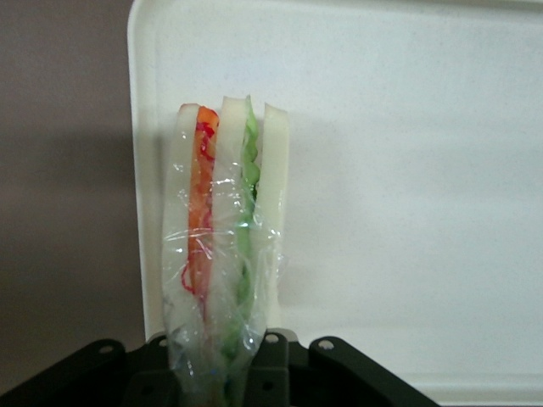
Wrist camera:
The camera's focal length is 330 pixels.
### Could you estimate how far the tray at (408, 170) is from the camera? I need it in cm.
approximately 20.5 cm

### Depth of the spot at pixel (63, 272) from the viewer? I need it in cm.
approximately 21.1 cm

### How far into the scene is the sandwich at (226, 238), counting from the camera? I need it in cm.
approximately 12.2 cm

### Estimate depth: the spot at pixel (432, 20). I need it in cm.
approximately 18.3 cm

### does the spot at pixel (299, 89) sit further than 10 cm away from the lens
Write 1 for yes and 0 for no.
1

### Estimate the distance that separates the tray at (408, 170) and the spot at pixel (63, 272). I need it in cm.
approximately 23.0 cm

